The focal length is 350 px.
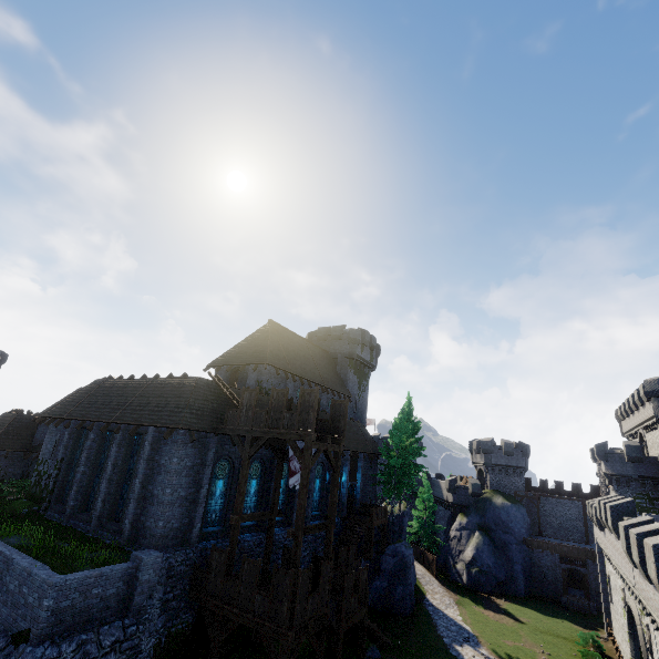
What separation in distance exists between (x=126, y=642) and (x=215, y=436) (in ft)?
30.0

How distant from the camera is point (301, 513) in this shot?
51.9 feet

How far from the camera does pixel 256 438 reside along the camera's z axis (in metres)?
19.2

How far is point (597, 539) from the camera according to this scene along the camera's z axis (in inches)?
1292

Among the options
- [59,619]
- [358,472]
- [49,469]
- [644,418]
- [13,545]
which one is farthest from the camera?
[644,418]

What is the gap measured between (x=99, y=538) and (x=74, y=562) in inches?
156

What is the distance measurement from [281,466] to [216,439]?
413cm

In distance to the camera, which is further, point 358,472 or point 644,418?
point 644,418

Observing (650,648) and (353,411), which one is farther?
(353,411)

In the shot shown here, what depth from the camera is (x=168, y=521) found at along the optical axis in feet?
58.4

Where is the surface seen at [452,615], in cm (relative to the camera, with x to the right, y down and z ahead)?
(1167, 2731, 3261)

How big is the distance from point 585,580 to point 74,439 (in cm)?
5185

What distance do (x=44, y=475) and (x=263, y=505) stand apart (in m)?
15.2

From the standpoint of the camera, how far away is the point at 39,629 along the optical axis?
1239 centimetres

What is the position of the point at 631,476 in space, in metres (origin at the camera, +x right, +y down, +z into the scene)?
(32.45, 16.04, 37.16)

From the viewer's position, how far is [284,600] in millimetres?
14855

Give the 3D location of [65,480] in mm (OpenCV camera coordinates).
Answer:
(-16959, 9839, 22694)

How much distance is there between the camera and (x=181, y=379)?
22.7 m

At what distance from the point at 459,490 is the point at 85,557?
47.0 m

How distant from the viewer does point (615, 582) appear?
27341 mm

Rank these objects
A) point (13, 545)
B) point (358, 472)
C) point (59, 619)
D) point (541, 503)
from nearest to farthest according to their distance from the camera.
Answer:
point (59, 619)
point (13, 545)
point (358, 472)
point (541, 503)

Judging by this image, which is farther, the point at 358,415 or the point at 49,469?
the point at 358,415

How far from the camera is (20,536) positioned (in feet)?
53.2
